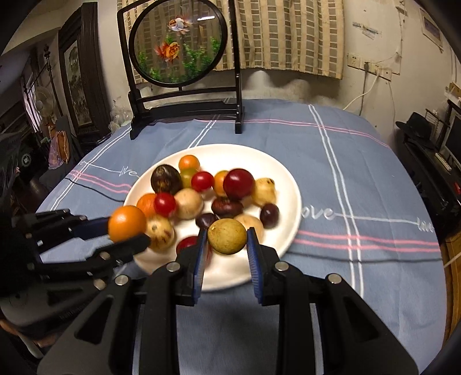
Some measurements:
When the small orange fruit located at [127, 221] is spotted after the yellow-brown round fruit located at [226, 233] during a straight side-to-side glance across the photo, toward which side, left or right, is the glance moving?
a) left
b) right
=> a)
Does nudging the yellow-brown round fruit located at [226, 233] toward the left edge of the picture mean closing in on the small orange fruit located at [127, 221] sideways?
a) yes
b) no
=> a)
